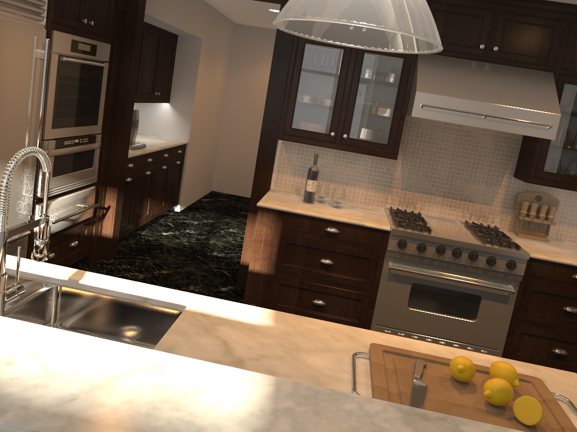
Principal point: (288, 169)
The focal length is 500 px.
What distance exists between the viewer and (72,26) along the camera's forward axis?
3.34 m

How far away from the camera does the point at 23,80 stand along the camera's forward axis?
294 cm

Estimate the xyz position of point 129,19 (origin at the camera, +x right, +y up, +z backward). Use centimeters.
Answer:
(-129, 122, -405)

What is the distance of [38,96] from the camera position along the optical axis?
3103mm

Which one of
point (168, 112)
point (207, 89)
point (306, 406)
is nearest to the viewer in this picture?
point (306, 406)

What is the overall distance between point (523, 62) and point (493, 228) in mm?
1242

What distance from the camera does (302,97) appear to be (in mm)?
3681

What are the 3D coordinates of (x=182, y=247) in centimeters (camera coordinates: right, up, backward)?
(-107, -79, -502)

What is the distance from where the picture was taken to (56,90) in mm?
3275

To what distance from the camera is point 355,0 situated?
0.79 metres

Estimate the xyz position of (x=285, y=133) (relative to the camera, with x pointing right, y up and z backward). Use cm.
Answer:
(-2, 27, -372)

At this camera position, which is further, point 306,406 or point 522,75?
point 522,75

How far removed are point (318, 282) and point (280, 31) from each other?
1.96 meters

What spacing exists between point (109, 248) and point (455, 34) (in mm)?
3294

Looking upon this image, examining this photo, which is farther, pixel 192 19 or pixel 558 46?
pixel 192 19

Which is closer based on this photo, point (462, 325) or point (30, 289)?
point (30, 289)

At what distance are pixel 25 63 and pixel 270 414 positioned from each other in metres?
2.73

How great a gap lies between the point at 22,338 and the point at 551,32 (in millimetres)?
3603

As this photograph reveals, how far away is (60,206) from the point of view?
354 cm

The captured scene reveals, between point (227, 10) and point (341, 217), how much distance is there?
3.84 meters

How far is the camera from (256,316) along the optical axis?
5.69ft

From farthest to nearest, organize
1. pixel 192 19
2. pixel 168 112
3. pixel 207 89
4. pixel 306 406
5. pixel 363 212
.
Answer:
pixel 207 89 > pixel 168 112 > pixel 192 19 > pixel 363 212 > pixel 306 406

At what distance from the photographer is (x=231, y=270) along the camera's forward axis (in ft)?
15.1
